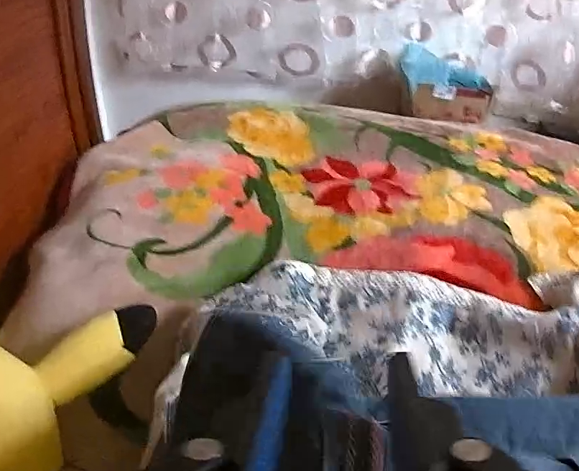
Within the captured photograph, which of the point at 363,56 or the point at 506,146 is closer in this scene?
the point at 506,146

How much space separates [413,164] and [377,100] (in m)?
0.904

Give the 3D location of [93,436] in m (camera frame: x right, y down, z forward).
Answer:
(-0.204, 0.197, 0.390)

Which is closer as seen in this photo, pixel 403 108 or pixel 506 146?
pixel 506 146

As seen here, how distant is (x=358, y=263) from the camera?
68.3 cm

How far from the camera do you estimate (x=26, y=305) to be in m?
0.520

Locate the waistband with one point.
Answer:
(349, 452)

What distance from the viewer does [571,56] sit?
57.85 inches

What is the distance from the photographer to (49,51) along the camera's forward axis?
2.320 feet

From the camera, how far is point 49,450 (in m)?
0.337

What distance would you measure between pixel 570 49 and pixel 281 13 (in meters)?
1.165

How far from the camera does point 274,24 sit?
1572mm

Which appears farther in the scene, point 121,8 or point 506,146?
point 121,8

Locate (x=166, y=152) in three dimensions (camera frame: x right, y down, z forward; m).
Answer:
(-0.234, -0.158, 0.818)

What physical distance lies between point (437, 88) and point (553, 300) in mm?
1095

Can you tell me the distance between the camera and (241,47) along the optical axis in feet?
5.365

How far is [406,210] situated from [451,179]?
0.534 feet

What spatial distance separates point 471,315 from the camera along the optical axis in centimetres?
57.9
